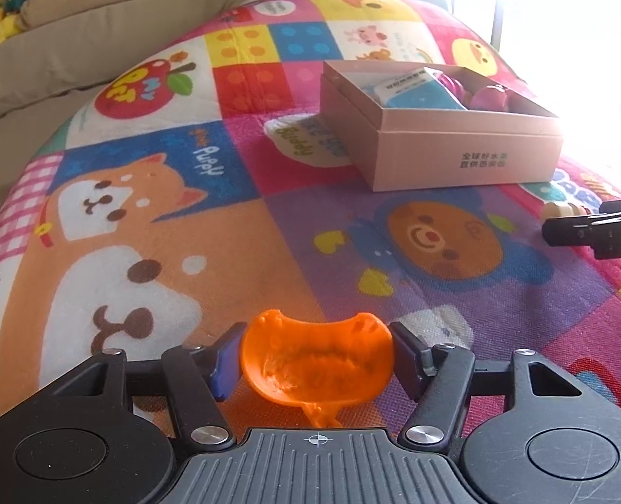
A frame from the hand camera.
Measure the point at (219, 118) to the point at (557, 234), straight line. In millimetres, please. -> 379 millimeters or so.
Measure the point at (185, 319) to the point at (33, 87), straight line. In millimetres, please. -> 1271 millimeters or so.
Measure the point at (606, 95) to the point at (306, 135), straight line. In millimetres, please. -> 1910 millimeters or so.
The point at (306, 135) and the point at (557, 234): which is further from the camera? -> The farther one is the point at (306, 135).
Which object lies further away from the lens, the point at (185, 319) or the point at (33, 87)? -> The point at (33, 87) is further.
